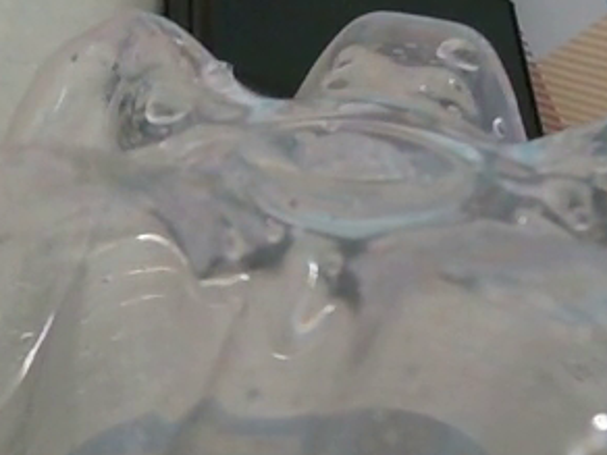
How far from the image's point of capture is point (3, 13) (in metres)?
0.45

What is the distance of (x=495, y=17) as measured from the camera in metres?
0.65

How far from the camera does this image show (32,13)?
46.1cm

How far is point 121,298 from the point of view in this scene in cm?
16.8

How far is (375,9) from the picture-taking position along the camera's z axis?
552 mm

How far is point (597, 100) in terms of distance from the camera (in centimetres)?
79.5
